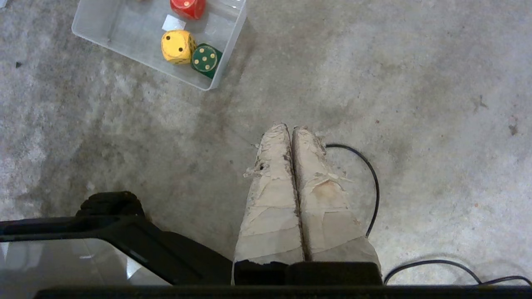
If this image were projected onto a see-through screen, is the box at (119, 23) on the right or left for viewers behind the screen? right
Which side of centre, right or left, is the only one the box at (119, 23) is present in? left
